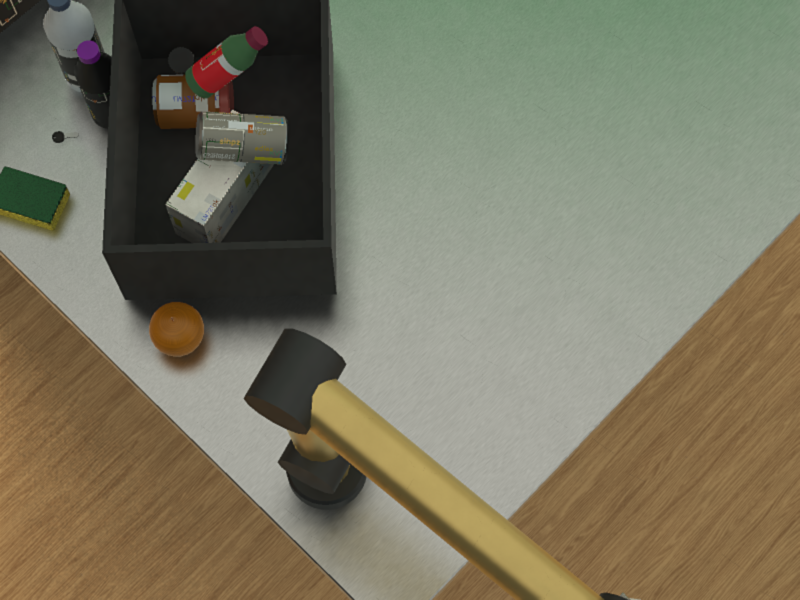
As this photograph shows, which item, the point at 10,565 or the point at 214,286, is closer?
the point at 214,286

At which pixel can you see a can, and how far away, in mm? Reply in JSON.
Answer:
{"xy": [242, 138], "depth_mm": 1972}

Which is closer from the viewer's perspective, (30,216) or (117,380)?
(30,216)

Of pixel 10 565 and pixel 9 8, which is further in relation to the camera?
pixel 10 565

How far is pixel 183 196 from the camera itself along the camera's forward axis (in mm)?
2004

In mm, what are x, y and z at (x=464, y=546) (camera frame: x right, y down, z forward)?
(71, 271, 1599)

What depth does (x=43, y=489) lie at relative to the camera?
9.071 feet

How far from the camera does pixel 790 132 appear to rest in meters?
2.157

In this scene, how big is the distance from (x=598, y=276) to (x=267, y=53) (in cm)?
60.2

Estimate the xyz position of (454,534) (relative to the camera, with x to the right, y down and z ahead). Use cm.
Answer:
(6.0, 25.8, 159.8)

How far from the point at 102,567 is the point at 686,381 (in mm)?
1172

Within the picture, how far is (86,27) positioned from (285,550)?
1110 millimetres

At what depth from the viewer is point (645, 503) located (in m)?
2.755

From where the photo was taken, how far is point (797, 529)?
273.7 centimetres

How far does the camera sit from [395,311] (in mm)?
2055

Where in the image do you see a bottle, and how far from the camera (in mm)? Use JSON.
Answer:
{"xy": [68, 34], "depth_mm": 2040}

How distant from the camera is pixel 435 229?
2100mm

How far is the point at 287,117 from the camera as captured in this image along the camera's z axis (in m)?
2.163

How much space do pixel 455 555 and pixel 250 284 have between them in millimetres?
466
